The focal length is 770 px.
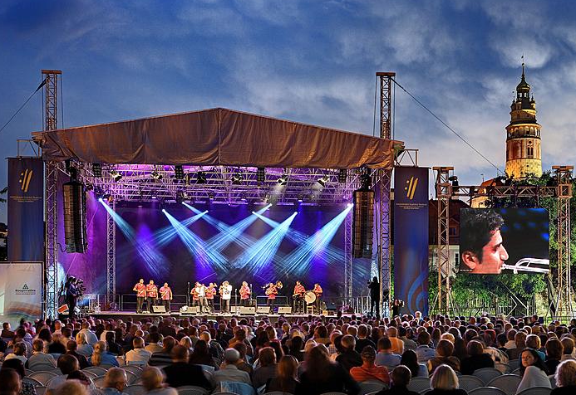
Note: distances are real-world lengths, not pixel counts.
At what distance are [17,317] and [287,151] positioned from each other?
8.81 meters

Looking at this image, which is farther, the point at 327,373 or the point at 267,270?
the point at 267,270

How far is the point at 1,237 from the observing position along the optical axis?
40249 mm

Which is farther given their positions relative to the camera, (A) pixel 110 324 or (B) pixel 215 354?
(A) pixel 110 324

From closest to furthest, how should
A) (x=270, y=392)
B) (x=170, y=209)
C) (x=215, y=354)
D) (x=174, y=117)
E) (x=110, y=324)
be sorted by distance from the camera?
(x=270, y=392)
(x=215, y=354)
(x=110, y=324)
(x=174, y=117)
(x=170, y=209)

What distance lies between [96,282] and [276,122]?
42.0 ft

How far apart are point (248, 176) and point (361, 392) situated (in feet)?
76.1

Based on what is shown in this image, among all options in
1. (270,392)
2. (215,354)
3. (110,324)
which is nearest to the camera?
(270,392)

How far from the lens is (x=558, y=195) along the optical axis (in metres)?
27.3

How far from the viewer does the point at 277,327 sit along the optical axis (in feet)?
54.5

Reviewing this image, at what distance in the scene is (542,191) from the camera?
92.0 feet

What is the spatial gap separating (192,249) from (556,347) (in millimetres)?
26176

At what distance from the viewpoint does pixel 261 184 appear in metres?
30.3

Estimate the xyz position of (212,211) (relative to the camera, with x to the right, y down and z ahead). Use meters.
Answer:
(-3.32, 0.60, 33.74)

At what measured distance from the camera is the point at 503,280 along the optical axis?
116 feet

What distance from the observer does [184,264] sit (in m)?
33.8

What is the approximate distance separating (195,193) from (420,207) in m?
11.7

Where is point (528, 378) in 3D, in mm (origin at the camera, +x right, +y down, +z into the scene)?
(2261, 1709, 7211)

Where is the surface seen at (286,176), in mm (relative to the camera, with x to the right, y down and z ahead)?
(-60, -761, 27547)

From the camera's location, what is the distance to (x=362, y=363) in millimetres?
8802

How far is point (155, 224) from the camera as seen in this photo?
110 ft

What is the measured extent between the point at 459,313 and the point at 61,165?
17.0 meters

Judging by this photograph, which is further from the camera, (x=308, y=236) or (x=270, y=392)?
(x=308, y=236)
